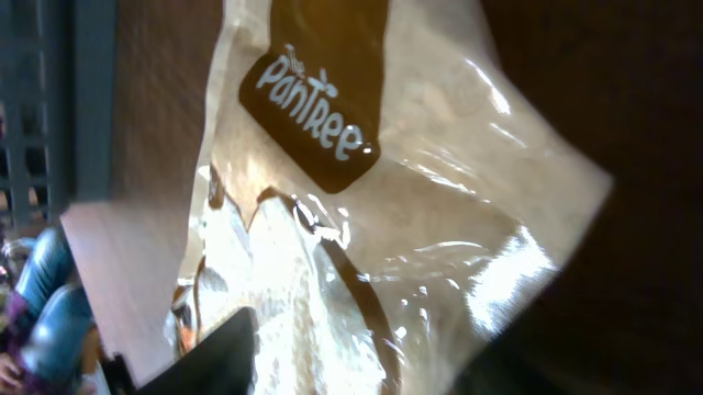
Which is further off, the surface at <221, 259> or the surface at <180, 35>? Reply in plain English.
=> That would be the surface at <180, 35>.
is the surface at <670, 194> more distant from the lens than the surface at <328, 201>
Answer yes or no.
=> no
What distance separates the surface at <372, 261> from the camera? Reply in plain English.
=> Depth: 7.9 centimeters.
